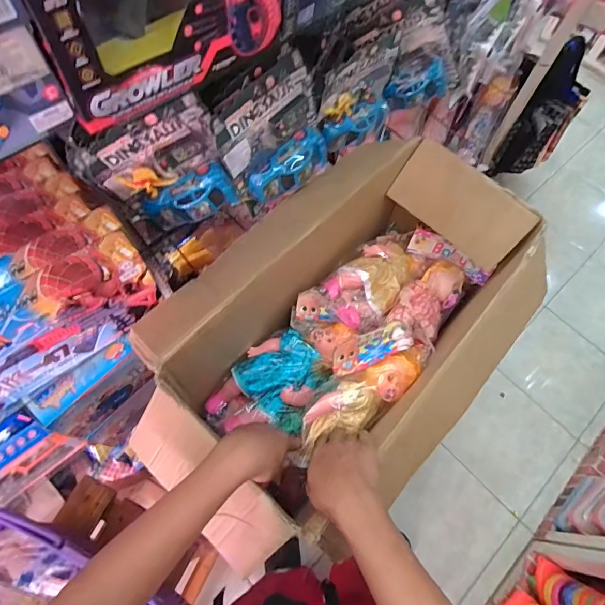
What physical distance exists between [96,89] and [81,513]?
760 millimetres

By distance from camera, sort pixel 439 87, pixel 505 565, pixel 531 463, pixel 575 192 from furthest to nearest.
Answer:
1. pixel 575 192
2. pixel 531 463
3. pixel 505 565
4. pixel 439 87

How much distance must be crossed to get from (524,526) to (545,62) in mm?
1546

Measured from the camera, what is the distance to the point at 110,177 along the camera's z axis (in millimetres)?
628

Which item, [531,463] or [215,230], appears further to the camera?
[531,463]

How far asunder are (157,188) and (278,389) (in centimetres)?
40.5

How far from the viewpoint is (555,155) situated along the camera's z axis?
7.035ft

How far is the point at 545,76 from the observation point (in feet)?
4.738

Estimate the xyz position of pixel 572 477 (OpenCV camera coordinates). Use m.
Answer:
(0.944, 0.610, 1.426)

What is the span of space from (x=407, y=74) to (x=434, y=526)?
1323mm

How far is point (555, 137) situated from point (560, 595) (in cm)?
163.2

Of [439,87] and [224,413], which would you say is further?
[439,87]

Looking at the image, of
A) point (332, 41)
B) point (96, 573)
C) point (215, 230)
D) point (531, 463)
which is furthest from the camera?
point (531, 463)

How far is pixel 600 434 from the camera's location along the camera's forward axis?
4.934 ft

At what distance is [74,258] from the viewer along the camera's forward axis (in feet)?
1.885

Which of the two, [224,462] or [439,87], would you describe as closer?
[224,462]

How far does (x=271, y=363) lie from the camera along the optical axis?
30.46 inches

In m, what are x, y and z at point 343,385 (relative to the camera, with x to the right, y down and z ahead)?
(0.065, 0.132, 0.651)

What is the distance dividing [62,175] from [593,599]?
153.9cm

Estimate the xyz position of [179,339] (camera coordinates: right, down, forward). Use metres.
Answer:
(-0.173, 0.052, 0.574)

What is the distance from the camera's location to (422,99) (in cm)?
85.5

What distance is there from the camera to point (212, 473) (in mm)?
454

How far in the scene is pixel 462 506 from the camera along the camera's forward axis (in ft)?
4.468
